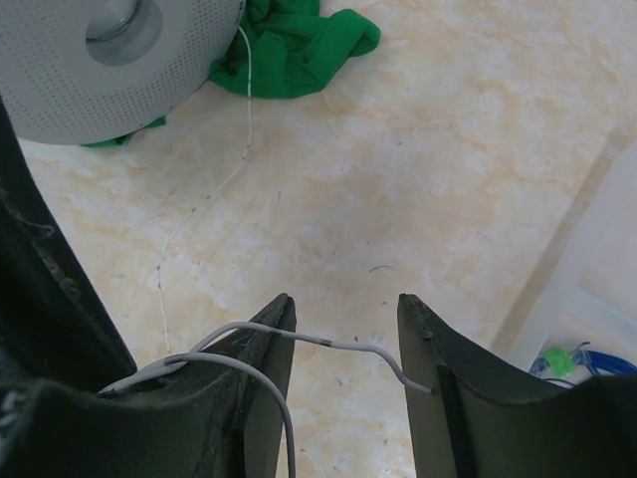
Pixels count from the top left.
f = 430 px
Between the point at (556, 165) and the point at (232, 390), which is further from where the shot was taken? The point at (556, 165)
From the camera, how far is the point at (593, 134)? Round it. 0.34 m
What depth does the camera see the point at (343, 237) at? Round it. 0.35 m
